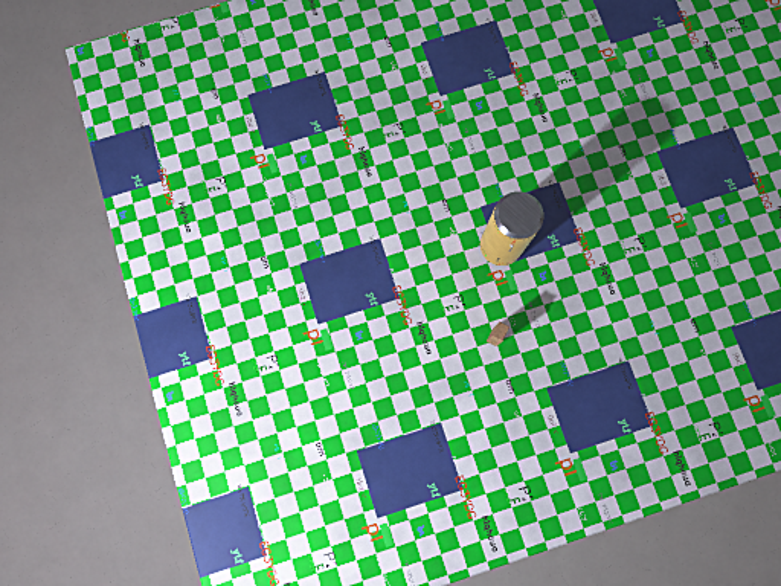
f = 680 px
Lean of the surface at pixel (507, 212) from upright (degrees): 88
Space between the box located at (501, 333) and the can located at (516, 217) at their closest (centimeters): 8
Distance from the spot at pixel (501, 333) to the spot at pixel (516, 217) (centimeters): 14
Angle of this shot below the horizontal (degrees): 79
